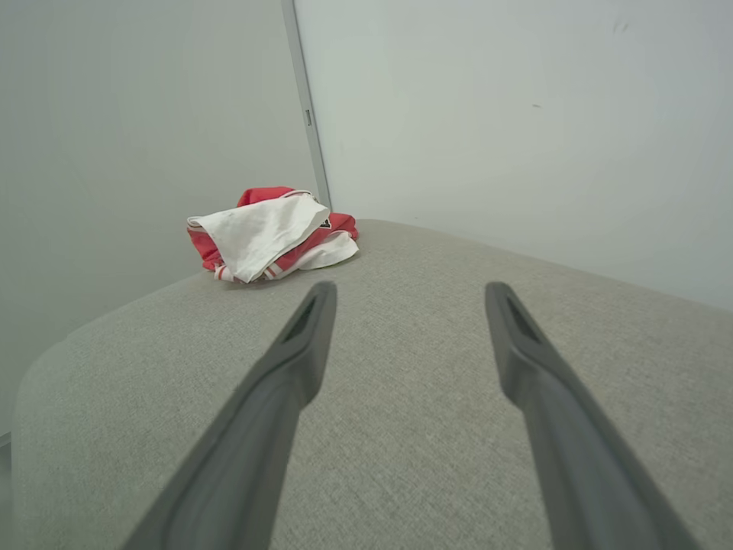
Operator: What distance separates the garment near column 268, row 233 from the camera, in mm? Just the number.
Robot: 432
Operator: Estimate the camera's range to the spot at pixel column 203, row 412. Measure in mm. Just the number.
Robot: 283
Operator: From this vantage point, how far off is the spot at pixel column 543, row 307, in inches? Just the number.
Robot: 12.8
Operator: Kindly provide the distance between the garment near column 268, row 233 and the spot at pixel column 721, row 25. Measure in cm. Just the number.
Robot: 52.9
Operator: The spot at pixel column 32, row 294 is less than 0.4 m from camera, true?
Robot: No
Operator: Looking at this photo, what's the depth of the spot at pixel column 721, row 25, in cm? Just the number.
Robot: 32.3
